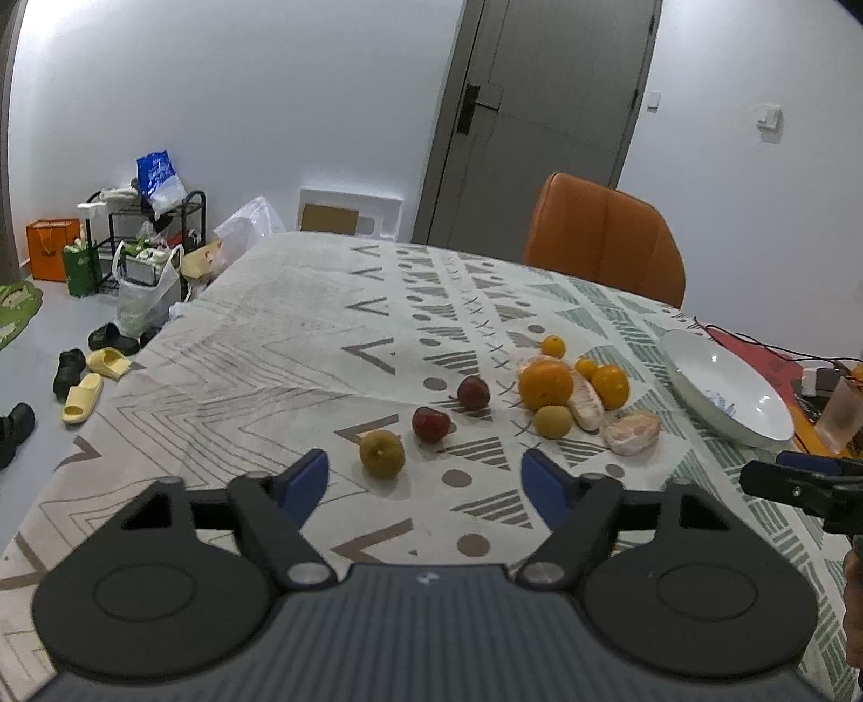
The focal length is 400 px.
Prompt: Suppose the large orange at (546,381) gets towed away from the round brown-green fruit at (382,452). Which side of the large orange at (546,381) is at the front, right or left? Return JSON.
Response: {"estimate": "right"}

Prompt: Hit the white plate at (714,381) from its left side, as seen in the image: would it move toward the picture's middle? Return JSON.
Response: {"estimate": "no"}

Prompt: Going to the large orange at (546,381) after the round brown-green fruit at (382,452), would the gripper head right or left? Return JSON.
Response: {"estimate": "right"}

